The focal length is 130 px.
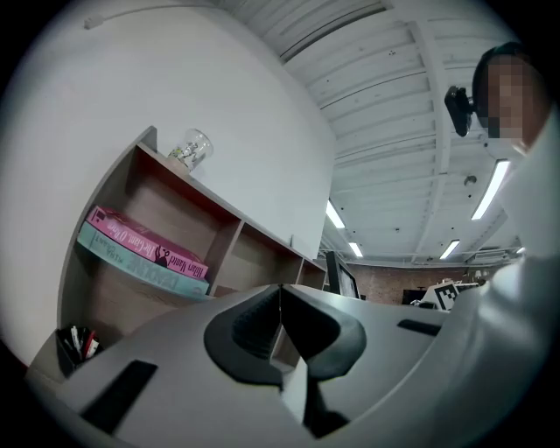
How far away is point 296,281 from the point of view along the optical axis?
1.599ft

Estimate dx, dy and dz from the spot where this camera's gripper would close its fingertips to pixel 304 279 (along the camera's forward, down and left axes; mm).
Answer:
(609, 276, -135)

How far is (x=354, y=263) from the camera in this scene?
16.407 feet

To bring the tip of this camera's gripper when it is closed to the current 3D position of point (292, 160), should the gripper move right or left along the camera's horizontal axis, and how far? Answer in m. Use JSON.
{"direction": "right", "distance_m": 0.065}

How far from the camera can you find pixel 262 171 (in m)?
0.559

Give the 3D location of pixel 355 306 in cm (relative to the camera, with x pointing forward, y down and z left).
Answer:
(6.5, 5.1, -4.5)

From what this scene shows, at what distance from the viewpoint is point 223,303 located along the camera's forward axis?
0.243 feet

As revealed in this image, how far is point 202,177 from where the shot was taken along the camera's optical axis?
14.87 inches

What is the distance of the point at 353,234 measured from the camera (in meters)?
3.535

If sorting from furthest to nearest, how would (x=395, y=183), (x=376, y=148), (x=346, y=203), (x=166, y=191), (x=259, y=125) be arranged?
(x=346, y=203) > (x=395, y=183) > (x=376, y=148) > (x=259, y=125) > (x=166, y=191)

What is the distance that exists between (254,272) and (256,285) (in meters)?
0.061

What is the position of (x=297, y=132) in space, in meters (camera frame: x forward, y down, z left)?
(0.796, -0.615, -0.121)

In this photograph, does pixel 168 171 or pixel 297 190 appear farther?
pixel 297 190

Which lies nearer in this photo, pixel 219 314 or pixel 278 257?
pixel 219 314

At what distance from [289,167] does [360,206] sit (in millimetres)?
2374

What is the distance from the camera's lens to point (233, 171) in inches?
18.06

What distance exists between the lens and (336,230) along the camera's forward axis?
3653 millimetres

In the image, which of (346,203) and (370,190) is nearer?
(370,190)

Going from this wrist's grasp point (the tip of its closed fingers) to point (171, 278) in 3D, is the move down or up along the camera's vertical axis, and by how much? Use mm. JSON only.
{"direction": "down", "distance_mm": 43}

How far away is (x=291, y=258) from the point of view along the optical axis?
0.556 metres

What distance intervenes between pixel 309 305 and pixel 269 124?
0.786 m

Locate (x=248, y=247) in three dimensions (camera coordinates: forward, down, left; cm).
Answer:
(48.4, 9.3, 12.1)

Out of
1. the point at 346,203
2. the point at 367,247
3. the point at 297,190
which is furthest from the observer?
the point at 367,247

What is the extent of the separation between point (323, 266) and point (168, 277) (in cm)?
69.5

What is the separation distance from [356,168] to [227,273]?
7.058 ft

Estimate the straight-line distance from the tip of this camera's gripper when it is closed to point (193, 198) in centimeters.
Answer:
32.8

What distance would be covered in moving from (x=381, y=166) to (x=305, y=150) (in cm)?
152.2
